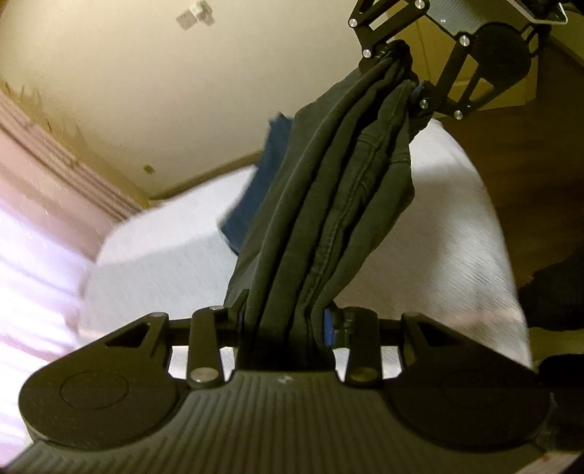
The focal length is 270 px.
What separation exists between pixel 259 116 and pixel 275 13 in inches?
25.80

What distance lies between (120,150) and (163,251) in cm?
140.5

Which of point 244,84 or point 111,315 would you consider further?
point 244,84

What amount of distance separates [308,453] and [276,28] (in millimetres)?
1432

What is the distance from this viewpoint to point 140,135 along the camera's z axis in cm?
161.6

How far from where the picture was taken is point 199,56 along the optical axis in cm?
115.4

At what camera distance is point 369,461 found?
36mm

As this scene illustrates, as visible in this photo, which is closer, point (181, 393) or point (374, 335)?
point (181, 393)

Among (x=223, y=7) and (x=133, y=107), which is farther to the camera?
(x=133, y=107)

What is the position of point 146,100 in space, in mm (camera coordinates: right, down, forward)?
(-863, -843, 1379)

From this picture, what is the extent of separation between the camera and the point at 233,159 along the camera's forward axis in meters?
1.834

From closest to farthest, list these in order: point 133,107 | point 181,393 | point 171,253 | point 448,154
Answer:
point 181,393 < point 448,154 < point 171,253 < point 133,107

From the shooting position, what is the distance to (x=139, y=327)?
0.275ft

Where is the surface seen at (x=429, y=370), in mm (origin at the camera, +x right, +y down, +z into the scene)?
(38, 35, 60)

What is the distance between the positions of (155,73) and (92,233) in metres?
1.271

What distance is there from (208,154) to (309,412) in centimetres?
191.8

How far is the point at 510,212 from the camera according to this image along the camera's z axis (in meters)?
0.960

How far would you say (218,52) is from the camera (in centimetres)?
114.3

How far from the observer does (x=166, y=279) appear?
0.764 m

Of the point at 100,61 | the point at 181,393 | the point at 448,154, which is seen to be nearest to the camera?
the point at 181,393

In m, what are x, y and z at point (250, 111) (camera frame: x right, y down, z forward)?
(-0.207, -0.739, 1.479)

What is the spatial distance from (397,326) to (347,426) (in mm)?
56

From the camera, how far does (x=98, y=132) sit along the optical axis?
154.9 cm
